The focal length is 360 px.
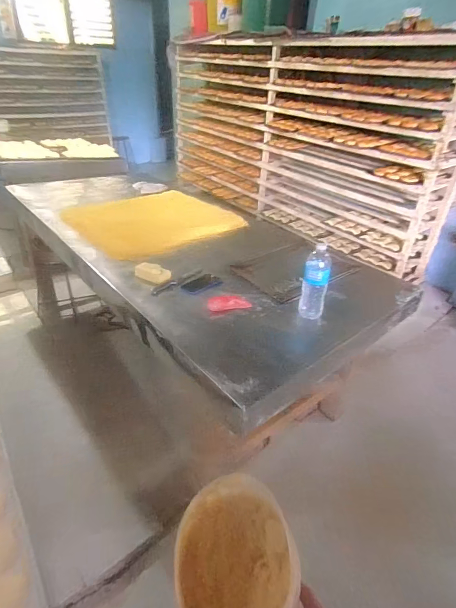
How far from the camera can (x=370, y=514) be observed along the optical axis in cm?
170.3

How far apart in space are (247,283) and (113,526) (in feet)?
3.623

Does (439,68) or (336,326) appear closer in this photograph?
(336,326)

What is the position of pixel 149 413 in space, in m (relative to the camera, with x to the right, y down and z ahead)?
(-0.365, 0.506, 1.683)

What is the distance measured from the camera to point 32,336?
2.339 metres

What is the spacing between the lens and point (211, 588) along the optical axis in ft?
1.480

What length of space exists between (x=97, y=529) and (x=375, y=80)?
9.473ft

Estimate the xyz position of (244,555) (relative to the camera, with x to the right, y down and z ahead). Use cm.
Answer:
(2.1, 32.8, 47.4)

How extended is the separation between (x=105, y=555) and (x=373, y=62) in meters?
3.003

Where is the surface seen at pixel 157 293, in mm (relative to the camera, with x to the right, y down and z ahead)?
(-260, -39, 1342)

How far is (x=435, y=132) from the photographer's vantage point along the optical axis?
2128 millimetres

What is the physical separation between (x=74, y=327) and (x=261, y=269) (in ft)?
4.559

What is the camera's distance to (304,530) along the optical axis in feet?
5.588

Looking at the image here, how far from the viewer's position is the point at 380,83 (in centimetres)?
232.1

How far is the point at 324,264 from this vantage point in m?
1.154

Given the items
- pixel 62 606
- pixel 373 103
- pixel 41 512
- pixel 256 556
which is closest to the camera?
pixel 256 556

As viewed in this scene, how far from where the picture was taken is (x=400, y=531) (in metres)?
1.656

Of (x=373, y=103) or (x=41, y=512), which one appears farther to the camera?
(x=373, y=103)

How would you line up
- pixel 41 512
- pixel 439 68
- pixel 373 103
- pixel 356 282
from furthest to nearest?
1. pixel 373 103
2. pixel 439 68
3. pixel 356 282
4. pixel 41 512

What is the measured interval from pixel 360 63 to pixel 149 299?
2.192 m

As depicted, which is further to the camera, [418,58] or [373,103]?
[373,103]

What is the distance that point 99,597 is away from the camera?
1.168 metres

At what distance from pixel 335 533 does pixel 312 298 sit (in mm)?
1185
